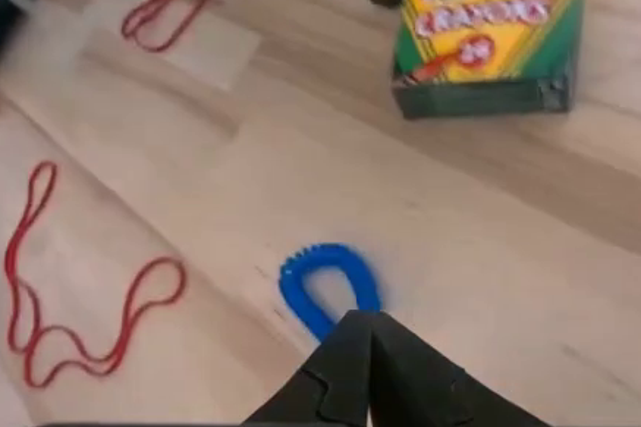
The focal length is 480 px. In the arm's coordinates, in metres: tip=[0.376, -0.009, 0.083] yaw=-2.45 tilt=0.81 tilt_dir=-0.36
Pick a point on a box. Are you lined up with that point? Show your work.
Box: at (487, 46)
Where the gripper would land if it went straight down: (465, 360)
Offset right in the image ≈ 0.026 m
Offset up in the image ≈ 0.120 m
Image right, in the arm's axes = (cos(yaw), sin(yaw)) = (cos(-2.45), sin(-2.45)) = (-0.770, -0.638)
Image up, in the arm's axes = (-sin(yaw), cos(yaw)) = (0.638, -0.770)
Move = offset right × image right + offset up × image up = 0.026 × (-0.770, -0.638) + 0.120 × (0.638, -0.770) = (0.057, -0.109) m
Target = tip + move = (0.376, -0.009) + (0.057, -0.109) = (0.433, -0.118) m
Length of the move = √(0.057² + (-0.109)²) = 0.123 m
Lined up (within 0.02 m)? 0.123 ≥ 0.02, so no
